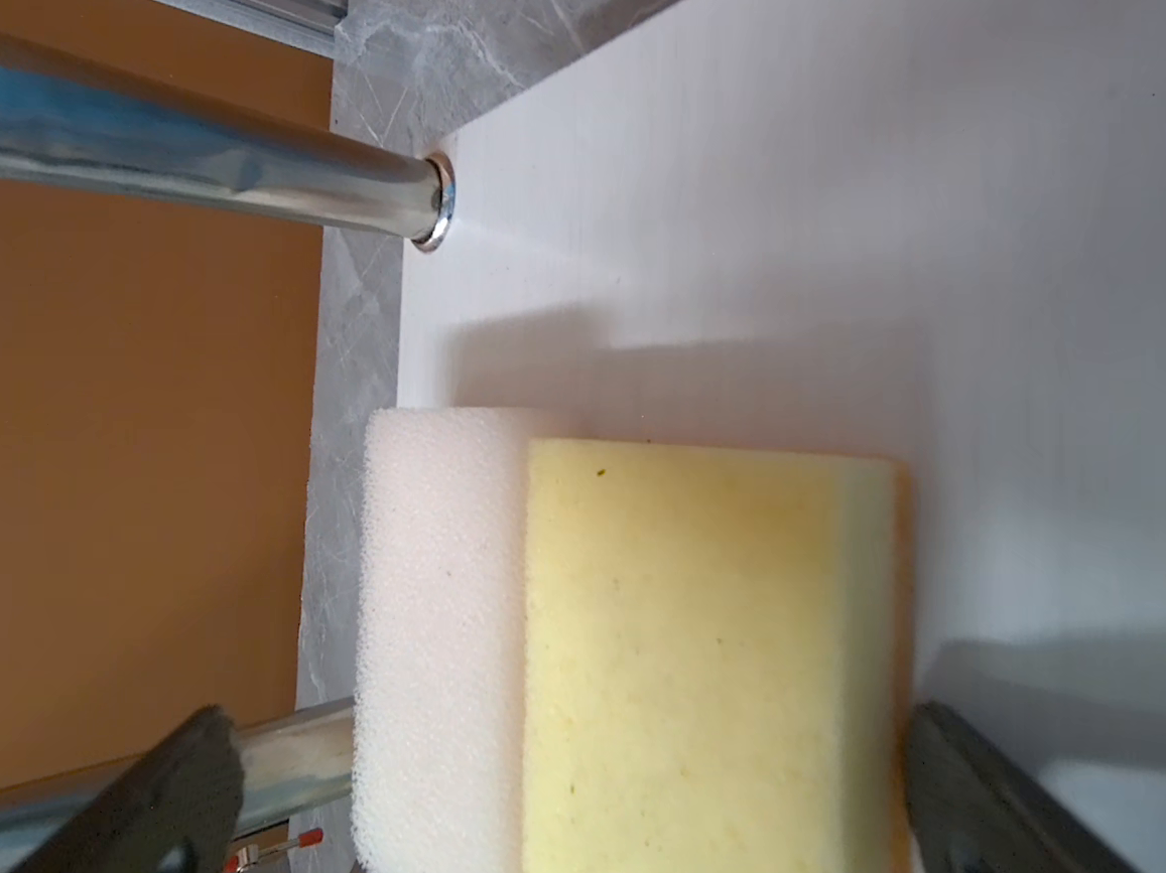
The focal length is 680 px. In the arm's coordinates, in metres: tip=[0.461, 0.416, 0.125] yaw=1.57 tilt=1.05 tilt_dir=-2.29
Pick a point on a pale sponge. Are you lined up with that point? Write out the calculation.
Pale sponge: pixel (717, 832)
Going straight down, the gripper lands at: (668, 706)
Gap right in the picture ≈ 0.008 m
Gap up in the picture ≈ -0.014 m
Picture right, in the arm's axes = (cos(yaw), sin(yaw)) = (cos(1.57), sin(1.57)) = (0.001, 1.000)
Picture up, in the arm's axes = (-sin(yaw), cos(yaw)) = (-1.000, 0.001)
Move = gap right × picture right + gap up × picture up = 0.008 × (0.001, 1.000) + (-0.014) × (-1.000, 0.001) = (0.014, 0.008) m
Target = tip + move = (0.461, 0.416) + (0.014, 0.008) = (0.475, 0.424) m
Distance to move = √(0.014² + 0.008²) = 0.016 m
Lined up (within 0.02 m)? 0.016 < 0.02, so yes
